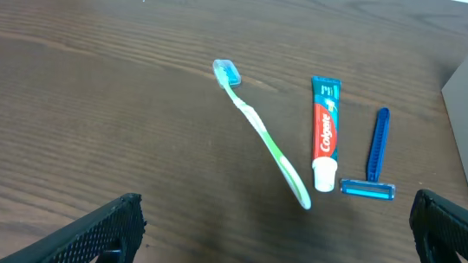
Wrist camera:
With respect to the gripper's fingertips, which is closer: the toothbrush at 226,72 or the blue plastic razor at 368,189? blue plastic razor
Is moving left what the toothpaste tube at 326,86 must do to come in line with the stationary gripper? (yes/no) Yes.
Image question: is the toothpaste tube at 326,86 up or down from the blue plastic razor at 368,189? up
